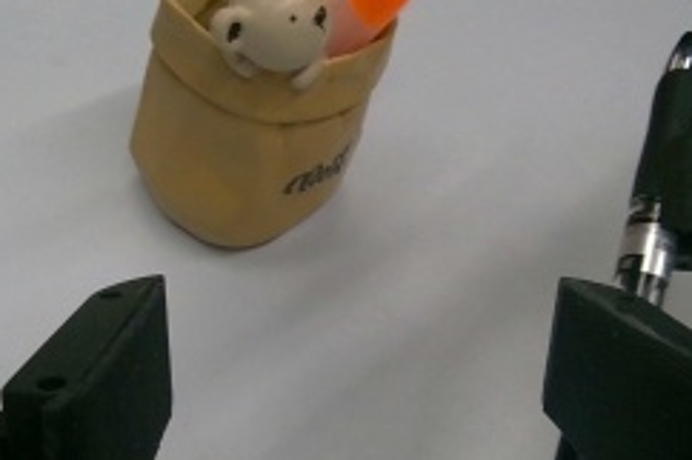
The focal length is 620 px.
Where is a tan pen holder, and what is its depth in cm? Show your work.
Position in the image: (241, 141)
Endpoints: (148, 79), (349, 154)
Size in the image = √((349 - 148)² + (154 - 79)²) = 215 px
Actual size ≈ 7.0 cm
Depth = focal length × actual size / size in the image = 620 × 7.0 / 215 = 20.2 cm
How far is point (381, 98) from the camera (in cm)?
29.7
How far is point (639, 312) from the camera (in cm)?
8.9
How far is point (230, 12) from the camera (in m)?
0.15
